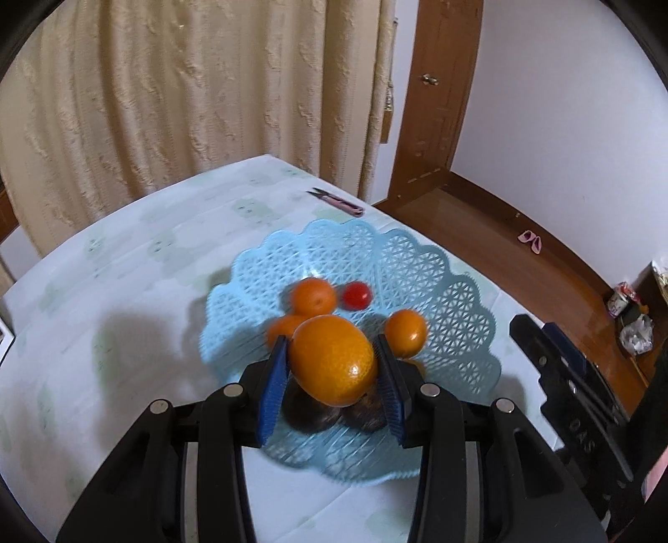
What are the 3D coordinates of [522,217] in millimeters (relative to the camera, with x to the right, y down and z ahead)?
(1710, -515, 1790)

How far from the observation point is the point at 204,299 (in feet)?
0.77

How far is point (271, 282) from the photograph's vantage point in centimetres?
21.8

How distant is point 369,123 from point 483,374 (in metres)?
0.92

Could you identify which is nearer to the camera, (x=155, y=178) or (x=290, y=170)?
(x=290, y=170)

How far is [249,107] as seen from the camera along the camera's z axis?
1.953 feet

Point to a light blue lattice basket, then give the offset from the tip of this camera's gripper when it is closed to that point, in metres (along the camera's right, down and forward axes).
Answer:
[422, 267], offset (0.085, -0.041, 0.099)

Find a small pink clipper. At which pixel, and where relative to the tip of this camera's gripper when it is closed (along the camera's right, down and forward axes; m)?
(340, 204), offset (0.014, -0.138, 0.232)

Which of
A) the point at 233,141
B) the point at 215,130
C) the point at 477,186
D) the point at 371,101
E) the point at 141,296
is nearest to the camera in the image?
the point at 141,296

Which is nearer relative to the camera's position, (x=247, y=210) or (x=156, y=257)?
(x=156, y=257)

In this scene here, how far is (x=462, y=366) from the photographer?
0.556ft

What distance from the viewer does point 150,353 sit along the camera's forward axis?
185 millimetres

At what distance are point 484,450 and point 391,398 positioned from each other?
0.127 feet

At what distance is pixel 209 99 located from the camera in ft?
1.67

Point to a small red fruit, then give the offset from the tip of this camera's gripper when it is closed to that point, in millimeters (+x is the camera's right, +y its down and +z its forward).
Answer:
(357,295), offset (23, -17, 92)

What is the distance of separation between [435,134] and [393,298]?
183.9 centimetres

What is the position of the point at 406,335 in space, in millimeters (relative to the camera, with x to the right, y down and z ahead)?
(56, 46, 185)

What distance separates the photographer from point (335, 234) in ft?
0.80

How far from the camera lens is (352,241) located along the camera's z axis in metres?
0.25
